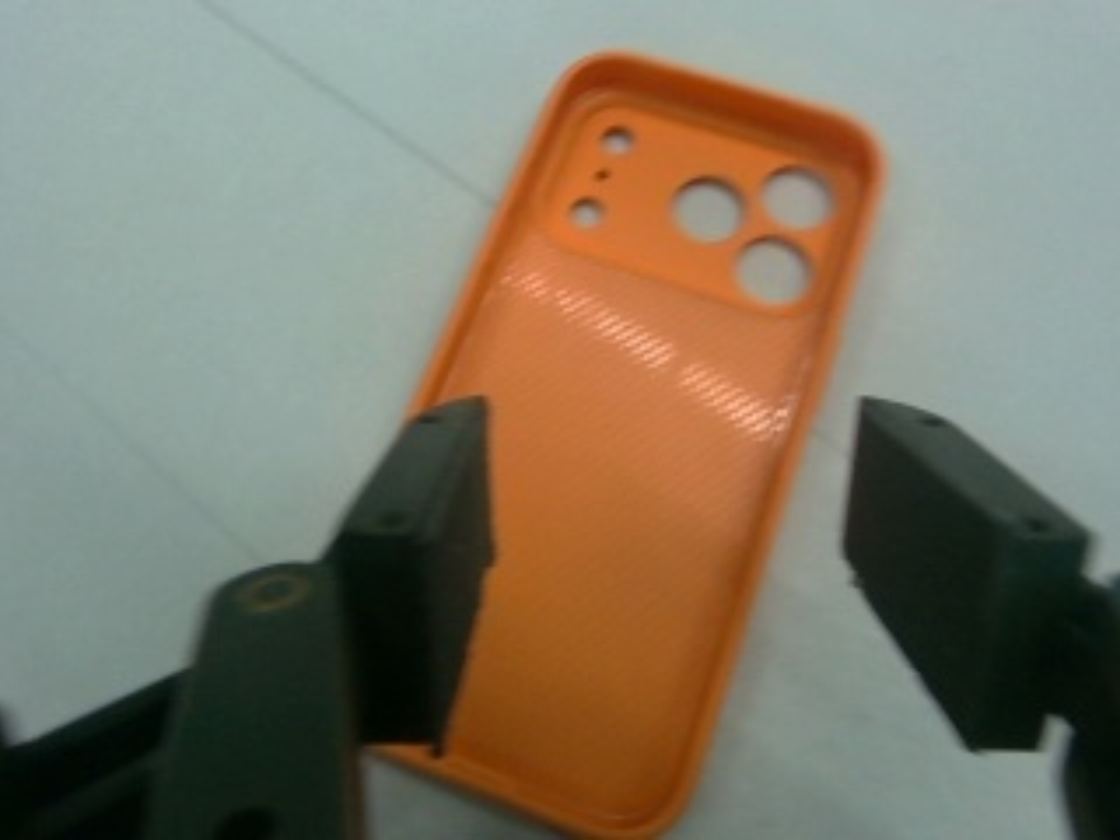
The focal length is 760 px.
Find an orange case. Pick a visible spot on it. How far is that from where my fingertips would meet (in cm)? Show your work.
Where the fingertips would meet: at (660, 463), depth ~ 11.2 cm
Orange case: at (645, 376), depth ~ 16.4 cm
Forward = object depth - fingertip depth = 16.4 - 11.2 = 5.2 cm
Right of the fingertips ~ 0.1 cm
Down from the fingertips ~ -1.6 cm
Distance = sqrt(forward**2 + right**2 + down**2) = sqrt(5.2**2 + 0.1**2 + (-1.6)**2) = 5.4 cm
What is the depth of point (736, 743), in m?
0.143
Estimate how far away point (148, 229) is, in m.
0.178
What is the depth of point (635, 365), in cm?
16.5
